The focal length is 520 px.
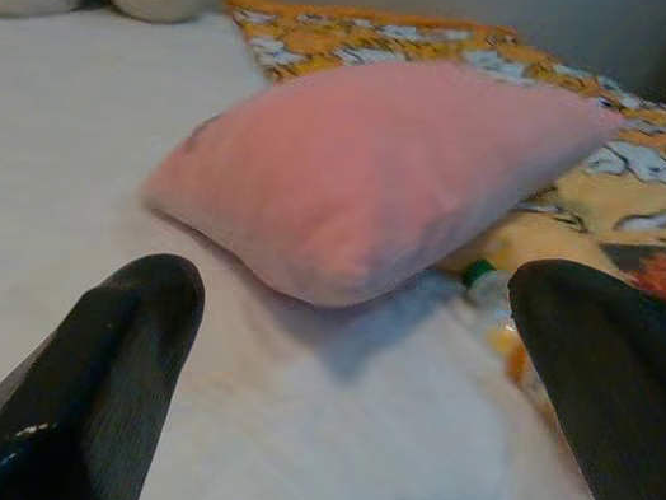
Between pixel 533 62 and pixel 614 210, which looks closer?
pixel 614 210

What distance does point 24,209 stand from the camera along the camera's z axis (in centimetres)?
44.2

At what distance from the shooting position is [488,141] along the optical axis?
397 mm

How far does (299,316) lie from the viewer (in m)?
0.385

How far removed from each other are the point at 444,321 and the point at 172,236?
0.236 meters

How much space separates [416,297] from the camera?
429 millimetres

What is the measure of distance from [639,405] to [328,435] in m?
0.267

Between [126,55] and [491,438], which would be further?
[126,55]

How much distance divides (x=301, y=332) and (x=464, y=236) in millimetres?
141

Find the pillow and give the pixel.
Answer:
(378,172)

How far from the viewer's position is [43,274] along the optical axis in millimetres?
381

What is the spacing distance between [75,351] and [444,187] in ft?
1.035

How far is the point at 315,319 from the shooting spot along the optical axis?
1.265 ft

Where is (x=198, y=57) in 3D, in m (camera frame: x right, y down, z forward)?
(-0.221, -0.315, 0.831)

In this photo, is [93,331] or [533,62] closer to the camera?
[93,331]

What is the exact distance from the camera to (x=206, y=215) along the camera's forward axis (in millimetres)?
395

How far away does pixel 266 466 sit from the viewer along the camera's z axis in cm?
29.5

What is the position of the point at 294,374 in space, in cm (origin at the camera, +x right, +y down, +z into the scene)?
(-2.6, 8.2, 34.6)
